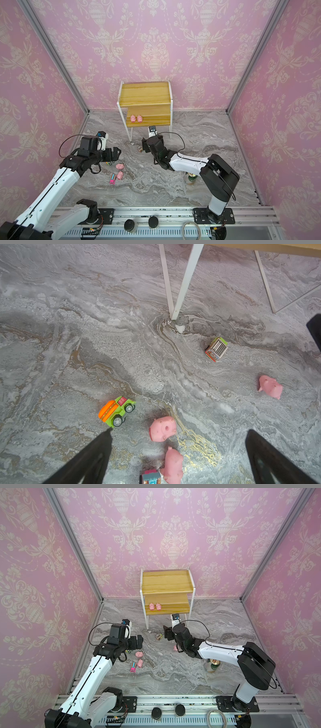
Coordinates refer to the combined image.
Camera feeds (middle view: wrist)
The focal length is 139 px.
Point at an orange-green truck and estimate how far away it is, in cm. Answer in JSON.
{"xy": [116, 411], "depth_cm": 20.7}
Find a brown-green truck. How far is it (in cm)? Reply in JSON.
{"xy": [216, 349], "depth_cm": 26.1}
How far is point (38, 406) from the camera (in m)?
0.207
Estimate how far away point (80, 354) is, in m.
0.236
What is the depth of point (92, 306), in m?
0.260
